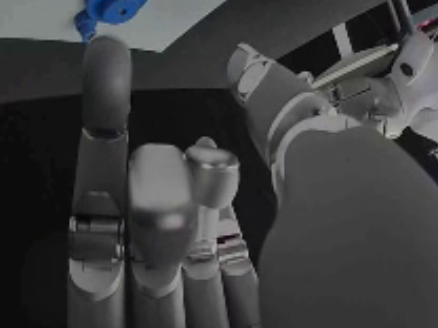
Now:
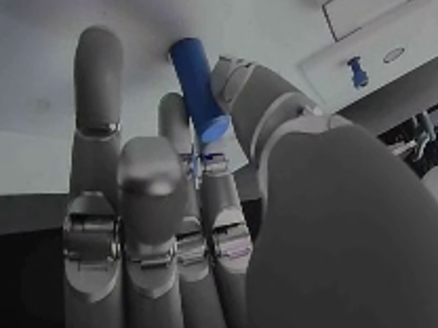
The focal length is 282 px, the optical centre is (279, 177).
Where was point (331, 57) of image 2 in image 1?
out of view
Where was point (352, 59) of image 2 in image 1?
out of view
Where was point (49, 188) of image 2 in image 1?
out of view
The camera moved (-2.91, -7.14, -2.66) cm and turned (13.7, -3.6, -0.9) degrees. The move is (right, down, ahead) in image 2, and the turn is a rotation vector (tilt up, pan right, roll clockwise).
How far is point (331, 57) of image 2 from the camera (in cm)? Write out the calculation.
In image 1: out of view, so can't triangulate
Estimated depth ≈ 20.5 cm
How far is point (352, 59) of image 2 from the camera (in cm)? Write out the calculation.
In image 1: out of view, so can't triangulate
Estimated depth ≈ 21.7 cm
